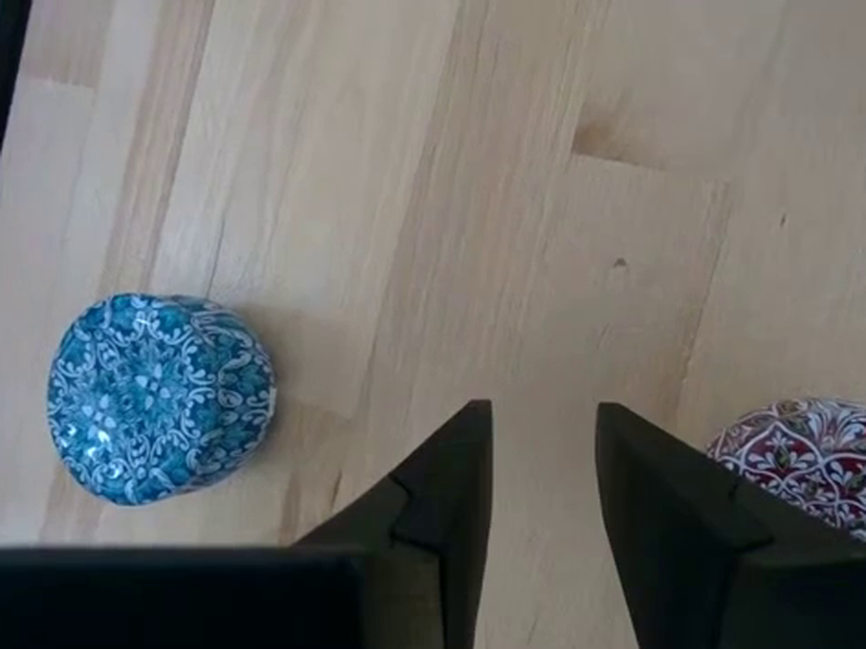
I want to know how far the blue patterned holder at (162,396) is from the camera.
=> 16.1 centimetres.
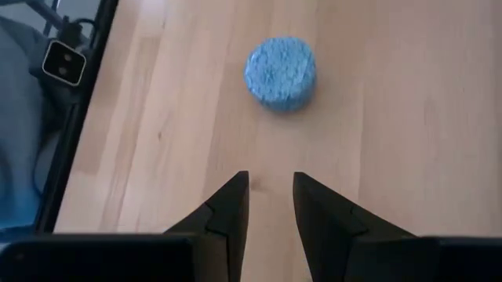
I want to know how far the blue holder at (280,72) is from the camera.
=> 20.5 centimetres.
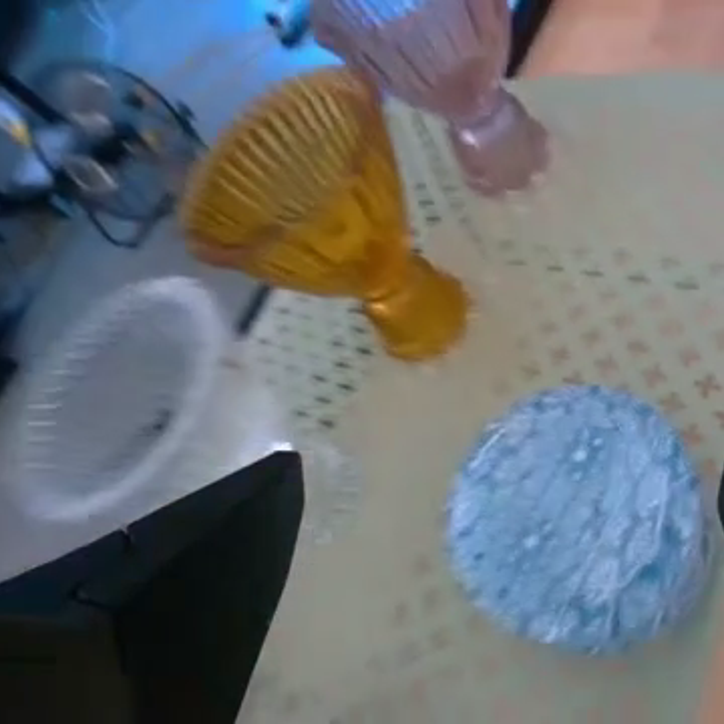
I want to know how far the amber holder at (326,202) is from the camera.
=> 17.8 centimetres.
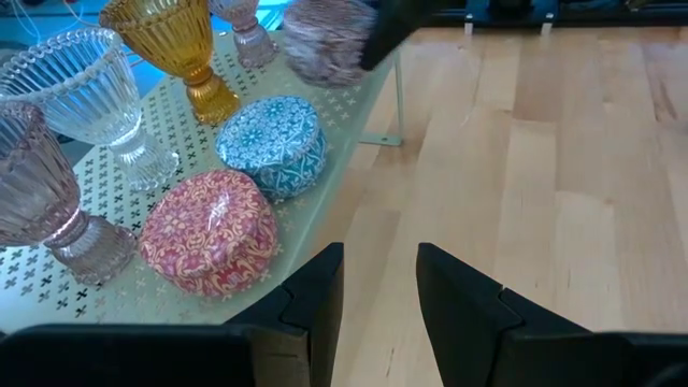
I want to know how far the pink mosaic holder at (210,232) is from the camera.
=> 16.3 centimetres.
